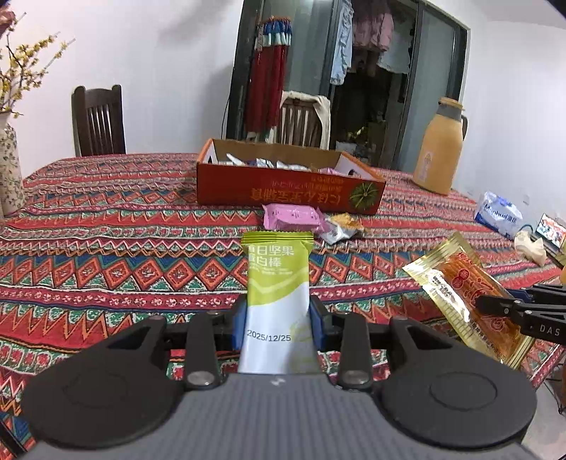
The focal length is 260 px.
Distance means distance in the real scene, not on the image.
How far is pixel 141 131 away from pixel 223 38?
2.965ft

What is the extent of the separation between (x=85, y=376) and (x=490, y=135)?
3339 millimetres

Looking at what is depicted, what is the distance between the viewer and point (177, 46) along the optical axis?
1432 mm

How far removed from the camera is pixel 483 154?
2202mm

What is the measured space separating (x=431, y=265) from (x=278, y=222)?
0.671 feet

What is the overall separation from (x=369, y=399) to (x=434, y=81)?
2.978 meters

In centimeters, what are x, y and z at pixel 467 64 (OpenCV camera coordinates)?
(203.5, -184.3, 182.8)

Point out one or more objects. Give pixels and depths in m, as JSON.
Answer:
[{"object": "green-and-white nut bar wrapper", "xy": [277, 283], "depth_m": 0.153}, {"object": "orange cardboard box", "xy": [290, 189], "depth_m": 0.420}, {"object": "pink packet", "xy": [292, 216], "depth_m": 0.373}, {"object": "small silver-orange packet", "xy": [341, 228], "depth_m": 0.369}]

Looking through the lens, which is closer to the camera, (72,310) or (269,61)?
(72,310)

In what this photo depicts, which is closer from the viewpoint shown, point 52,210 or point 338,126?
point 52,210

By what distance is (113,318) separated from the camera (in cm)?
19.2

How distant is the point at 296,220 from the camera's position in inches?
14.25

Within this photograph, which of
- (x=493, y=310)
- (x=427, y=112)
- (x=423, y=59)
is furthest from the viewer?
(x=427, y=112)

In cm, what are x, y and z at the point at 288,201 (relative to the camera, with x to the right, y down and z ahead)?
(1.6, -5.7, 43.1)

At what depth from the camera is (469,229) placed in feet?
1.657

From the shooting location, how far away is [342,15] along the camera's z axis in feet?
6.145

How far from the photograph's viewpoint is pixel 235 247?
32.1cm

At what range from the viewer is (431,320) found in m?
0.243
